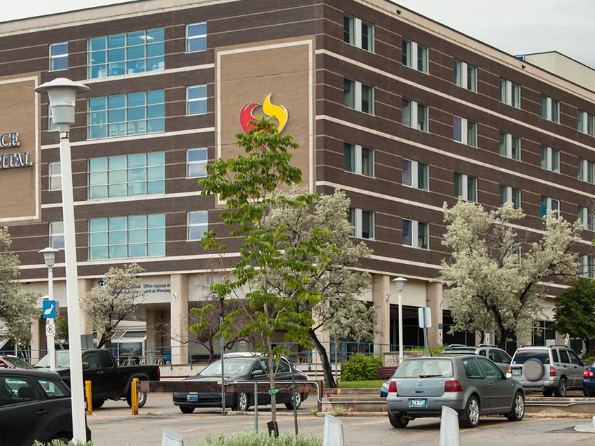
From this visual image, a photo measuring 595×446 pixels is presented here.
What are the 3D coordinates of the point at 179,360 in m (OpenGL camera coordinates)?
(-6.40, -7.48, -63.37)

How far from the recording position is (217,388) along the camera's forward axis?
32.2 metres

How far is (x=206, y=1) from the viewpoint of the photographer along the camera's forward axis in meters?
62.1

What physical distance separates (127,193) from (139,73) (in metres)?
6.62

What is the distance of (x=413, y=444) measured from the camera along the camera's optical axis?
72.5 feet

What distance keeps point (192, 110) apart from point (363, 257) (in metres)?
12.1

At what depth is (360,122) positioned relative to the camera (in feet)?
201

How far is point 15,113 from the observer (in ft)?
220

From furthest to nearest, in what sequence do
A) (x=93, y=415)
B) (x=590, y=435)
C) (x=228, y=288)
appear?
1. (x=93, y=415)
2. (x=590, y=435)
3. (x=228, y=288)

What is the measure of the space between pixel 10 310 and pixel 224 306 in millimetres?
9436

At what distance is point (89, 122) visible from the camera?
65.8 metres

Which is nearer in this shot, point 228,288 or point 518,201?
point 228,288

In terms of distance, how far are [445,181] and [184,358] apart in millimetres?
18240

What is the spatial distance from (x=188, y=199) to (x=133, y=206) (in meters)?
3.52

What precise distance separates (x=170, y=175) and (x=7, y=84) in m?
12.1

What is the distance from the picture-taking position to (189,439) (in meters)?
23.4

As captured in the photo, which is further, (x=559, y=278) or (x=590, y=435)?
(x=559, y=278)

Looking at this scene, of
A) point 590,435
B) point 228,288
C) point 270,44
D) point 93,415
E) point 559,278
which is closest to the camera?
point 228,288

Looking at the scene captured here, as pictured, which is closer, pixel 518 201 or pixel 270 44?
pixel 270 44

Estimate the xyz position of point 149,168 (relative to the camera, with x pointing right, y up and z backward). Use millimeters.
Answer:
(-8047, 2949, -63607)

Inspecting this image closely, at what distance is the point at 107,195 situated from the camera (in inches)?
2559

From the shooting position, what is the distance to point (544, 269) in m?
56.3

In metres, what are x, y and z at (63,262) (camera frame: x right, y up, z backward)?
(-13.89, -2.33, -69.48)
